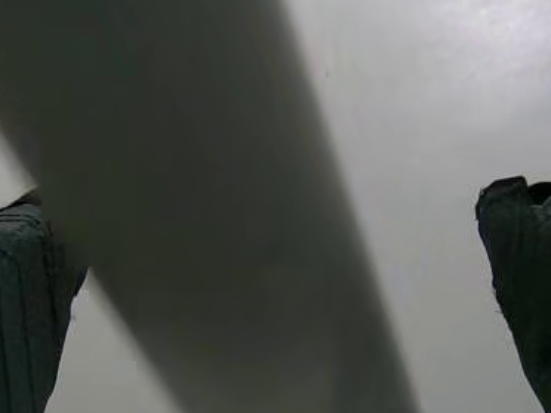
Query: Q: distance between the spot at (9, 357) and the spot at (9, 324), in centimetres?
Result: 0.4 cm
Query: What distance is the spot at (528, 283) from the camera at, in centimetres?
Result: 9.4 cm
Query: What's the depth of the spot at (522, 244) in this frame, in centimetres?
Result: 8.9 cm
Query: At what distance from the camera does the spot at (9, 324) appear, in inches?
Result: 2.9 in
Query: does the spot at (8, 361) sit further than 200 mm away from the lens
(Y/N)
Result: N
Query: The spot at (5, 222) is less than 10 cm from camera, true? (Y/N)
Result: Y
